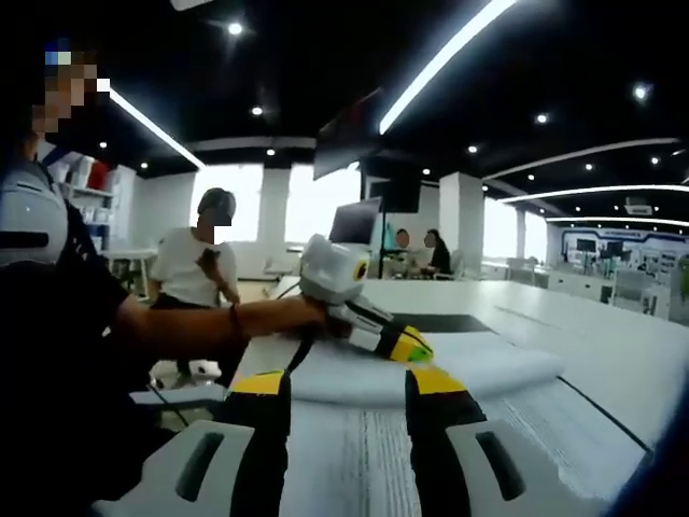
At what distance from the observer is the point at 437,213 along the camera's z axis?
4782 millimetres

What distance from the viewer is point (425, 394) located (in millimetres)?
80

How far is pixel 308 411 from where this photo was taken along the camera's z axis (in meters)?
0.16

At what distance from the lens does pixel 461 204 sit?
3989 millimetres

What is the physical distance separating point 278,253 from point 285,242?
273 millimetres

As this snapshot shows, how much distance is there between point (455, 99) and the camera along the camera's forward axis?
83.68 inches

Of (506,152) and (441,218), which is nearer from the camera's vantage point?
(506,152)

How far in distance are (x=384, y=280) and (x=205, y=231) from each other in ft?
3.02

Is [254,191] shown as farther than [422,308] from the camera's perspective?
Yes

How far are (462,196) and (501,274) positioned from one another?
1.83m

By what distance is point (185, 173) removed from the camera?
12.893 feet

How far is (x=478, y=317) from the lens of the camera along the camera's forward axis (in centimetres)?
43.3

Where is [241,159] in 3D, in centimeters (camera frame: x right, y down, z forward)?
(-227.3, -229.5, 412.9)

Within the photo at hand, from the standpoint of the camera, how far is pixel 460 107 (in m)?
2.25

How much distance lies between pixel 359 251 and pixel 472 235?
15.057ft

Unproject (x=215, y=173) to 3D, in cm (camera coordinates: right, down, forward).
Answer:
(-290.1, -204.8, 411.5)

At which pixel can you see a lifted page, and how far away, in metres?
(452, 366), 0.233 metres
